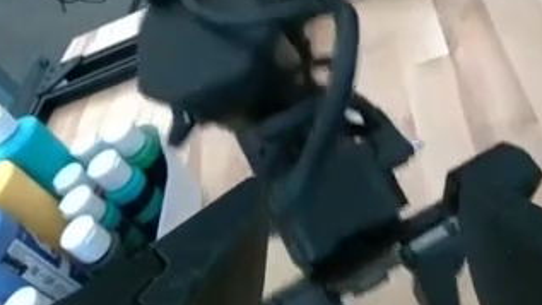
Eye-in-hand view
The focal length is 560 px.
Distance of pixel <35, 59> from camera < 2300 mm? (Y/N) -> N.
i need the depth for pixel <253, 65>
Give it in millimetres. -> 229 mm.
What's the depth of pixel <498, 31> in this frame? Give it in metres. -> 0.490 m.
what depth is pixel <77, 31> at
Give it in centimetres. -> 326.6 cm.
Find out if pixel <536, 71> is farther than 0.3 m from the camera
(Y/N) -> Y.
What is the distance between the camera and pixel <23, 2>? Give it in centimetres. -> 409.5 cm.
